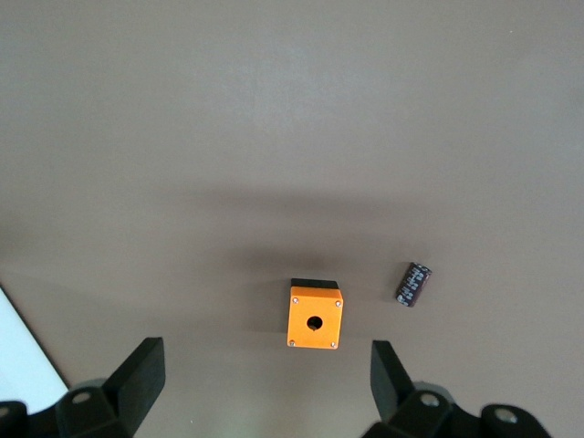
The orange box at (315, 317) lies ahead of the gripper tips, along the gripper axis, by 12.9 inches.
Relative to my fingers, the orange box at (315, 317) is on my right.
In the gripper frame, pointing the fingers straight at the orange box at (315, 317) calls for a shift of 1.7 inches right and 4.6 inches down.
